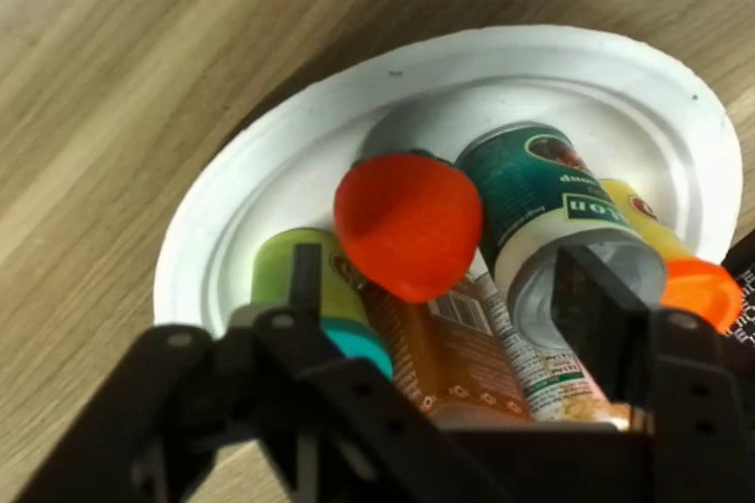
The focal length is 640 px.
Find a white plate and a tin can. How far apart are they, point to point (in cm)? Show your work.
White plate: at (579, 80), depth: about 19.2 cm
Tin can: at (552, 211), depth: about 18.5 cm
Difference in the image plane: about 4.0 cm
Depth difference = 19.2 - 18.5 = 0.7 cm
Distance = sqrt(difference in the image plane^2 + depth difference^2) = sqrt(4.0^2 + 0.7^2) = 4.1 cm
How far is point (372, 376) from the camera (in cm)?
9.7
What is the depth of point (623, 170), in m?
0.231
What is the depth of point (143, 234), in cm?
23.3
